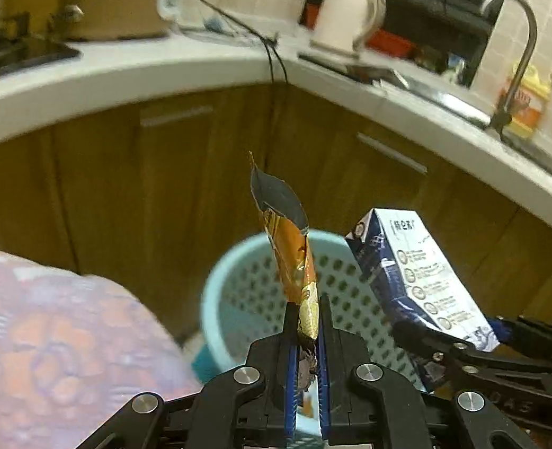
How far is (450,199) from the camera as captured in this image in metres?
0.503

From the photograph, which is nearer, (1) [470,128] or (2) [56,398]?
(2) [56,398]

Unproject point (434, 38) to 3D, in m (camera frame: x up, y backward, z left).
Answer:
(0.636, -0.872, -0.515)

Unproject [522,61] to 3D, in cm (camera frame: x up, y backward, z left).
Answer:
(43.3, -58.4, -62.3)

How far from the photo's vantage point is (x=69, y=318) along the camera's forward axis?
0.198 m

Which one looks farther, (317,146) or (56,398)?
(317,146)

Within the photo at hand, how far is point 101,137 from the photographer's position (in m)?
0.374

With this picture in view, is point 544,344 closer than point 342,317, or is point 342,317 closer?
point 544,344

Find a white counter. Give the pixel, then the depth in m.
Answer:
(183, 65), 0.403 m

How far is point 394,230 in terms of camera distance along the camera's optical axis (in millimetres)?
215

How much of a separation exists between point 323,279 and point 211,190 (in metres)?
0.315

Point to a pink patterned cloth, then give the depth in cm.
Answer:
(61,346), 18.0 cm

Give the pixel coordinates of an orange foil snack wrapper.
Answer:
(294, 251)

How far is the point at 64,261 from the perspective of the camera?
415 mm

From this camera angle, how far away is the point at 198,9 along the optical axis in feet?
2.491

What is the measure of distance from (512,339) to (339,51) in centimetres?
85.6

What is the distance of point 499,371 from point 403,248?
0.371 feet

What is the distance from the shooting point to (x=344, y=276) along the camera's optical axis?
0.443 meters

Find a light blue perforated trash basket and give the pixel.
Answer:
[233, 298]

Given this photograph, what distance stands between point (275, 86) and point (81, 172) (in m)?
0.386

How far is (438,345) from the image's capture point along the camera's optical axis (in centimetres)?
15.1
